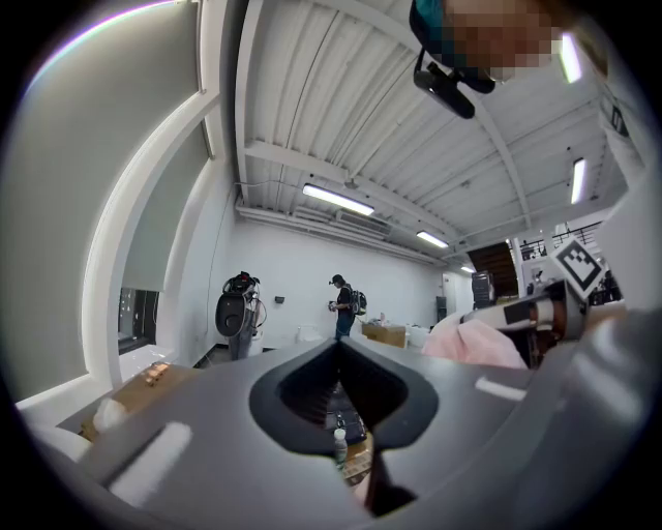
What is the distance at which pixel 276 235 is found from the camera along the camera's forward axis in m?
2.89

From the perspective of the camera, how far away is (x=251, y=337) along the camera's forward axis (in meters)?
1.58

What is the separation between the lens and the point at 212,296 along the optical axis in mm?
1884

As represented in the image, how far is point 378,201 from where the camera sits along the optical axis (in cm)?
251.9

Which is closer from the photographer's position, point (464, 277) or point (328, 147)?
point (328, 147)

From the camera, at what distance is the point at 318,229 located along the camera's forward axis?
2913 mm

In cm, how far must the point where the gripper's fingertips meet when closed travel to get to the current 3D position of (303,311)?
286.2

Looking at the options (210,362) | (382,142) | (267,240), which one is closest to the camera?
(382,142)

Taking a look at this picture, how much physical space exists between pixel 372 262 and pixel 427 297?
2212 mm

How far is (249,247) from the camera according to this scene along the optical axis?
8.679 ft

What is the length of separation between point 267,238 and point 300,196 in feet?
3.31

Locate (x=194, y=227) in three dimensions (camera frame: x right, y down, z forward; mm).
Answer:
(-1318, -346, 1180)

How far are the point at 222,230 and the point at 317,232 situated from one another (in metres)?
1.75

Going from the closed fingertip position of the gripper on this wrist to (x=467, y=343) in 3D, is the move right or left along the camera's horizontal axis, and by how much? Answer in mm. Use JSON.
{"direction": "right", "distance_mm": 123}

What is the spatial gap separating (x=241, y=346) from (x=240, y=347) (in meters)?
0.02

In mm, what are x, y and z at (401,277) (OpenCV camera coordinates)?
(1797, 381, 3875)

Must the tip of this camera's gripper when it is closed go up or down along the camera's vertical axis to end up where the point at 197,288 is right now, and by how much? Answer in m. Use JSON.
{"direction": "down", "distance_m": 0.222}

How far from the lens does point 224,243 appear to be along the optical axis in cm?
218.0

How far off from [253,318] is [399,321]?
3.34 metres

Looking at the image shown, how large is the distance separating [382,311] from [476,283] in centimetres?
267.6

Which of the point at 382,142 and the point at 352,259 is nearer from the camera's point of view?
the point at 382,142

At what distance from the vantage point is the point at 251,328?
1560 mm

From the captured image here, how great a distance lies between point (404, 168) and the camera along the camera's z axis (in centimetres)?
177.6

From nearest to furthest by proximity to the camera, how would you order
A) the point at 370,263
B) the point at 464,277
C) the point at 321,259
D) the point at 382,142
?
the point at 382,142 → the point at 321,259 → the point at 370,263 → the point at 464,277

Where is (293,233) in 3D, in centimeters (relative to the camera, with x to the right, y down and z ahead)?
(-79.8, -60.0, 302.9)

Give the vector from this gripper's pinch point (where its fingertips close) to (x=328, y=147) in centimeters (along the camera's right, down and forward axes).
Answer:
(-6.5, -144.3, 150.4)

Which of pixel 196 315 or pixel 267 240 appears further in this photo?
pixel 267 240
